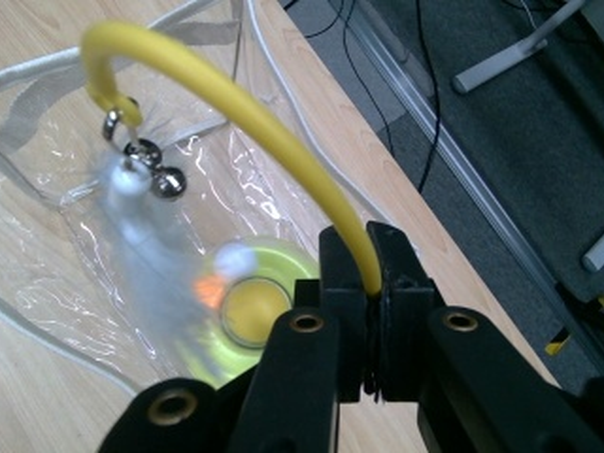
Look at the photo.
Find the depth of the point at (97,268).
About 40.9 cm.
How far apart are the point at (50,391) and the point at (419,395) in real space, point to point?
About 40.4 cm.
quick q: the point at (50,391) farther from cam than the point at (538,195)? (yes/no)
No.
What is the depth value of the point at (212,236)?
About 44.3 cm.
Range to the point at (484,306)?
About 50.9 cm.
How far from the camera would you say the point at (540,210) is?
About 142.8 cm.
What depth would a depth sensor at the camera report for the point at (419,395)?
About 7.7 cm.
